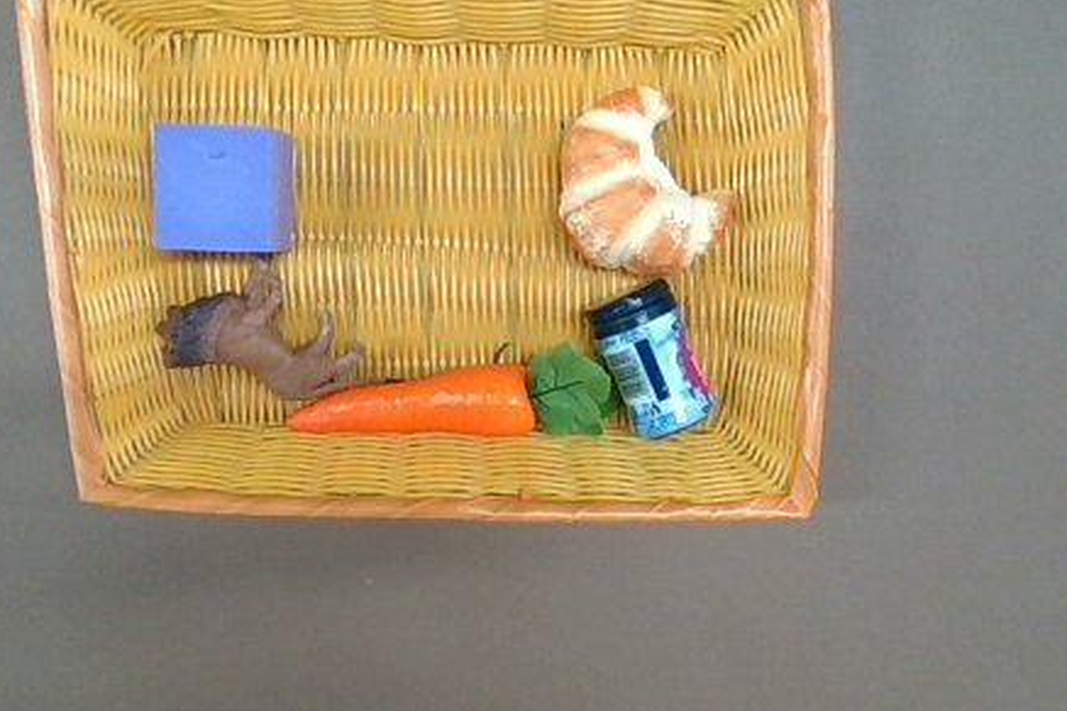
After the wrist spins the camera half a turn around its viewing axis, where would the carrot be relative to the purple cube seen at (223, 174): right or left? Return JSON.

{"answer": "left"}

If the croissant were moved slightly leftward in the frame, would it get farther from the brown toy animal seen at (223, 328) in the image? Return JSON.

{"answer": "no"}

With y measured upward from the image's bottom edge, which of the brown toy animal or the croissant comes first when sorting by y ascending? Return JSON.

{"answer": "the brown toy animal"}

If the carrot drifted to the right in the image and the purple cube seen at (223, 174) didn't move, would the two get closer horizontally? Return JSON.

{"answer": "no"}

